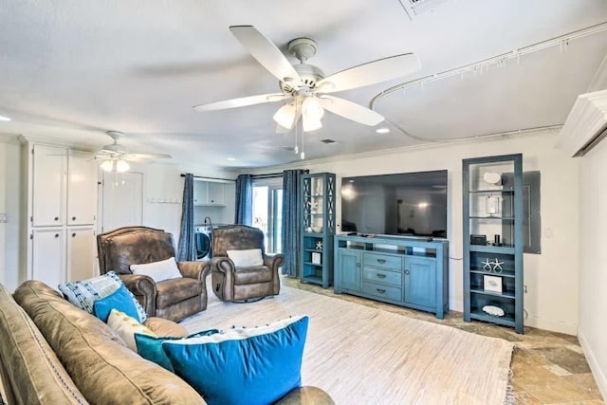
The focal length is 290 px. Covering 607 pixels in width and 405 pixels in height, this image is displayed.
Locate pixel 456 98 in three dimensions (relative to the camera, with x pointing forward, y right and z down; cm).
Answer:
(245, 128, -88)

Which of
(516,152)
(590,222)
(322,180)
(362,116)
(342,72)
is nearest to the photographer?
(342,72)

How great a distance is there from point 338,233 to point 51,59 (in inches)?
168

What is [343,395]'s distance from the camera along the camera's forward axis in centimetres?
211

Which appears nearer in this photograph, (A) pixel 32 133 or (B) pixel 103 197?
(A) pixel 32 133

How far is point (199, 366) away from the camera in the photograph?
942 mm

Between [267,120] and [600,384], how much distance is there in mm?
3559

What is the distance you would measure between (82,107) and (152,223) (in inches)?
128

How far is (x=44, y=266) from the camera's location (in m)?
4.05

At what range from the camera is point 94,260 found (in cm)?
459

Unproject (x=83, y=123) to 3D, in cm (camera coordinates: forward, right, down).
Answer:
(321, -242, -87)

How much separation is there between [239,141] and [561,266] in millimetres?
4143

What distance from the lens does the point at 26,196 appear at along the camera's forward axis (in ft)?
12.9

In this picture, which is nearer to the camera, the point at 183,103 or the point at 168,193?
the point at 183,103

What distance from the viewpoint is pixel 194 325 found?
3.28 m

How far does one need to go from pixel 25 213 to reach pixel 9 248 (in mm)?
510

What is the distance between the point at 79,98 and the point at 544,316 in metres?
5.20

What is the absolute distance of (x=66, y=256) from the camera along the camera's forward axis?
4.29 metres

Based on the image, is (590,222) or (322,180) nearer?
(590,222)

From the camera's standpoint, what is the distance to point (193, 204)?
6020mm

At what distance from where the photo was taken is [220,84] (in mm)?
2188

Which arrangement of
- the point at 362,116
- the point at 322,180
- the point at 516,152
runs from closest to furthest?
the point at 362,116
the point at 516,152
the point at 322,180

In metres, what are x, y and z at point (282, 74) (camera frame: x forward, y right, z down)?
(1.45, -0.11, -0.64)
